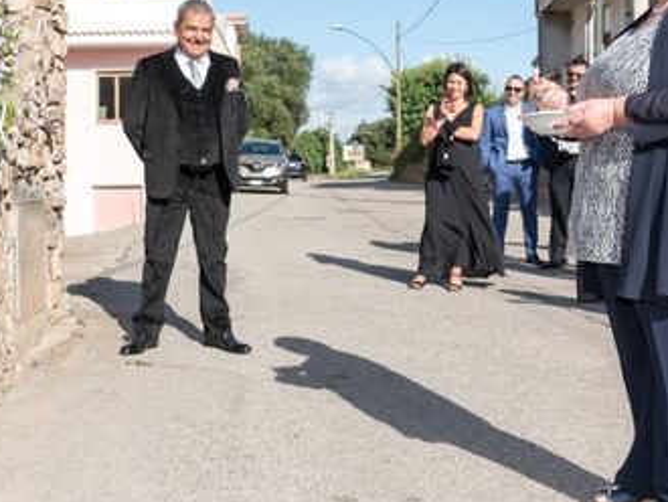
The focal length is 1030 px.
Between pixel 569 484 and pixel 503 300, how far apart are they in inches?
179

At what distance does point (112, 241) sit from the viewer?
1367 cm

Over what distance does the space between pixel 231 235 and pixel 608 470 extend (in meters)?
10.6

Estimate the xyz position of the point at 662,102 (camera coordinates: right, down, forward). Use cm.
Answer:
(94, -43, 300)

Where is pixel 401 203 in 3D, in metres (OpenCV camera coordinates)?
(1.57, -1.12, 24.15)

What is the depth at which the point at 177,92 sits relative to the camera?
19.4 ft

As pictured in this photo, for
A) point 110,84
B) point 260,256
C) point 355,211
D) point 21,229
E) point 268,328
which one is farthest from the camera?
point 110,84

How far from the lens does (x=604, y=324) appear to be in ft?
23.9

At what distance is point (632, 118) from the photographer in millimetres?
3089

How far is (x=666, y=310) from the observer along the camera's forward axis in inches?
125

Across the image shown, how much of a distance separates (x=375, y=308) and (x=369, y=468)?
3.88 m

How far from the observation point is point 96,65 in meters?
28.6

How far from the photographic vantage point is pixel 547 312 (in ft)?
25.5

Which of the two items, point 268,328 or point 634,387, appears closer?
point 634,387

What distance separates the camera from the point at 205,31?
19.1 feet

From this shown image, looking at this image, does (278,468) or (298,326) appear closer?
(278,468)

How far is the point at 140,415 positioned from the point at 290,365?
51.6 inches

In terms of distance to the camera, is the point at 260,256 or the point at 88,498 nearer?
the point at 88,498

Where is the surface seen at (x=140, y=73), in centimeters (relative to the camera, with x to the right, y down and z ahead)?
(-113, -104, 592)

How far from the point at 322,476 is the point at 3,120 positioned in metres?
2.01

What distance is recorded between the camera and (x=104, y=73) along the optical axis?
1129 inches

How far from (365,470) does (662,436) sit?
1133mm

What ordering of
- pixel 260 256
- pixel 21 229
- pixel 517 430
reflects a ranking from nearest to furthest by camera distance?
pixel 517 430 < pixel 21 229 < pixel 260 256
